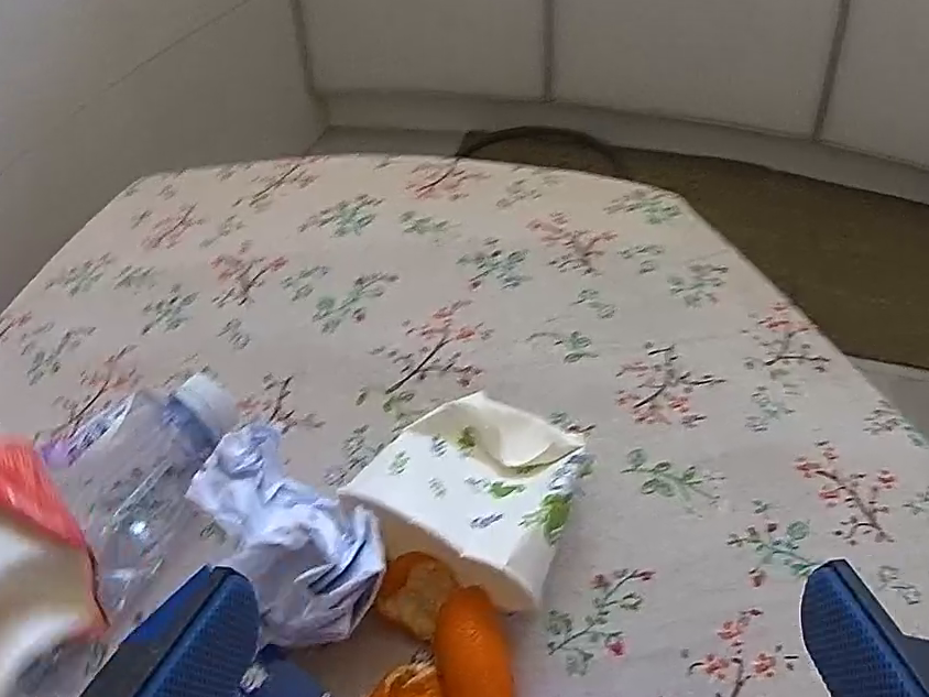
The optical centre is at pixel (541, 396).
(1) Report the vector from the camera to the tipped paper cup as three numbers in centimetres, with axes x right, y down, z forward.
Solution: (-2.0, 4.3, 26.4)
